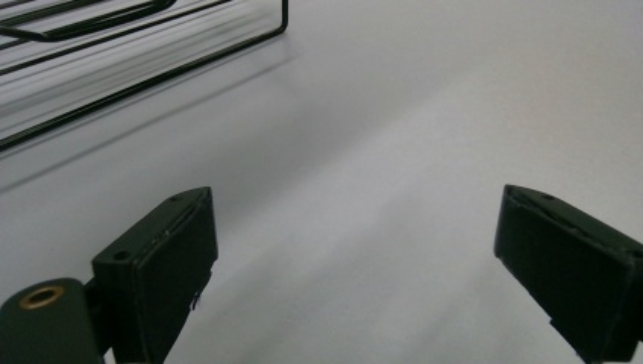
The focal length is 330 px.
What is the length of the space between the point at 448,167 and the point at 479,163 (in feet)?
0.055

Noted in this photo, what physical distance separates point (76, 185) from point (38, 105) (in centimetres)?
6.2

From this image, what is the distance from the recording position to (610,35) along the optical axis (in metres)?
0.232

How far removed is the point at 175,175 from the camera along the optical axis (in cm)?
14.7

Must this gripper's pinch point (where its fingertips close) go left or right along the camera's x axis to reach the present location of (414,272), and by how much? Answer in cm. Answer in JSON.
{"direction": "right", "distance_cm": 2.5}

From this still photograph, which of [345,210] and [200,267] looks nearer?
[200,267]

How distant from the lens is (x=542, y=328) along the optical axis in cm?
11.6

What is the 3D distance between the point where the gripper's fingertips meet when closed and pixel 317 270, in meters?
0.032

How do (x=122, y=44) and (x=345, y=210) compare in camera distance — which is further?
(x=122, y=44)

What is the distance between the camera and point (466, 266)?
0.420 ft

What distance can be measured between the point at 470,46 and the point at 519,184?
0.367ft

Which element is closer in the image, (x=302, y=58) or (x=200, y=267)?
(x=200, y=267)

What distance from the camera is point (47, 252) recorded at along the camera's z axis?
0.123 m

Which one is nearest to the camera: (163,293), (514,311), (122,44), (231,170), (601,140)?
(163,293)

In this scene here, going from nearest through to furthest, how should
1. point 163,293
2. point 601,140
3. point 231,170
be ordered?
point 163,293 → point 231,170 → point 601,140

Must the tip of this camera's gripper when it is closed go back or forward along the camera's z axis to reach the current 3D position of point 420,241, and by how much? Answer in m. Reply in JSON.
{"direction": "forward", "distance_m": 0.021}

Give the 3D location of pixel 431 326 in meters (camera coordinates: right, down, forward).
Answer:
(0.039, 0.051, 0.114)

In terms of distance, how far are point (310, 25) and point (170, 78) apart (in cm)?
9.9

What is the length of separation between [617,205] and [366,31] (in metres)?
0.170

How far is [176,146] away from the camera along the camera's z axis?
156mm

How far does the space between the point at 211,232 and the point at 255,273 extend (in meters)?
0.044

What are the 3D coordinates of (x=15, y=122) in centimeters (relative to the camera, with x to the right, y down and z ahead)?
(-14.9, -2.9, 16.0)

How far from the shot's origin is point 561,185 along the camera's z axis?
15.3 centimetres

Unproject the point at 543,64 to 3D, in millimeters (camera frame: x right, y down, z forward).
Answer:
(143, -75, 208)

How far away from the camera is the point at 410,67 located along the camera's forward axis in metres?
0.200

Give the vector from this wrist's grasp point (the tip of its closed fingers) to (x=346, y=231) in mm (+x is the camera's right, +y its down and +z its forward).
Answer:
(0, 14, 22)

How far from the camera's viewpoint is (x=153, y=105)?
0.563ft
